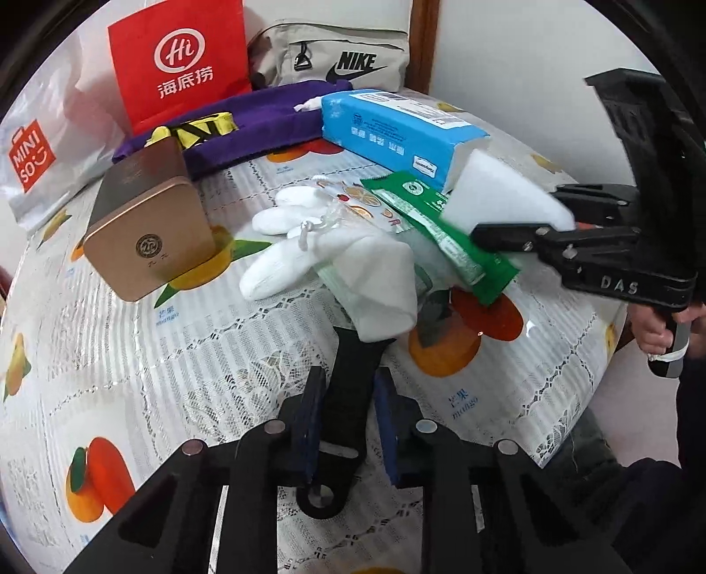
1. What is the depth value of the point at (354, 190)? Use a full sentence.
The point at (354, 190) lies at roughly 17 cm from the camera.
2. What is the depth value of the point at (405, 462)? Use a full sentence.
The point at (405, 462) lies at roughly 7 cm from the camera.
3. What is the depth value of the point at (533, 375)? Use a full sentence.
The point at (533, 375) lies at roughly 13 cm from the camera.
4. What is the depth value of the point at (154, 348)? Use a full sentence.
The point at (154, 348) lies at roughly 13 cm from the camera.
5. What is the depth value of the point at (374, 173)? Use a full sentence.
The point at (374, 173) lies at roughly 23 cm from the camera.
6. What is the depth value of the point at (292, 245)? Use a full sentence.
The point at (292, 245) lies at roughly 13 cm from the camera.
